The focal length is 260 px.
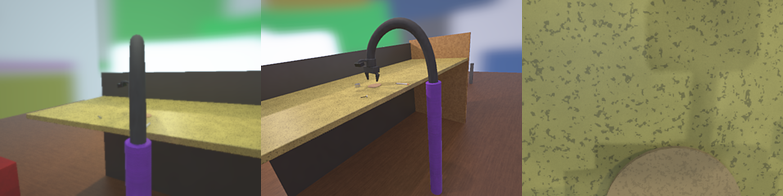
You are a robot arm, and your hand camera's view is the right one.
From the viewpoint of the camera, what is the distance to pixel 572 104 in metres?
0.163

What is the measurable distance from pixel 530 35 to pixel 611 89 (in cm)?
5.7

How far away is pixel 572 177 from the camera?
0.565ft

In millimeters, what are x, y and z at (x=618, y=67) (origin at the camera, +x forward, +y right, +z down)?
(160, -21, -19)

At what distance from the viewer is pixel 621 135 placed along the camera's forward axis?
16.9cm

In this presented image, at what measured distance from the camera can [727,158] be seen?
17.7 centimetres

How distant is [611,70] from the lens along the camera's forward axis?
16.0 cm

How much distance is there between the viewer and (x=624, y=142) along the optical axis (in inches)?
6.69

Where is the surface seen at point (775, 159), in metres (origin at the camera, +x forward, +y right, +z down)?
(0.179, 0.086, 0.042)

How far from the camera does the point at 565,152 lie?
16.9 cm

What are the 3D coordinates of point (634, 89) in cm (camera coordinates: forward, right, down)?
(16.3, -1.1, -0.6)

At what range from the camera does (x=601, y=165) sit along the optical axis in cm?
17.2

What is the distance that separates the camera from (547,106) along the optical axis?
0.162 meters
